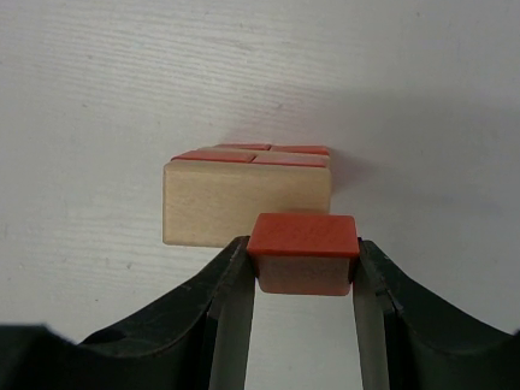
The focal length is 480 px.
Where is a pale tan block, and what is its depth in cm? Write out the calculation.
Position in the image: (214, 201)
Endpoints: (164, 201), (328, 209)
Size in the image = √((328 − 164)² + (209 − 201)²) = 164 px
Real size ≈ 5.7 cm
Depth = focal length × real size / size in the image = 480 × 5.7 / 164 = 16.7 cm
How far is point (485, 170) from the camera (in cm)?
24.8
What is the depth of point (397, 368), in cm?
7.3
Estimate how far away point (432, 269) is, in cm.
25.8
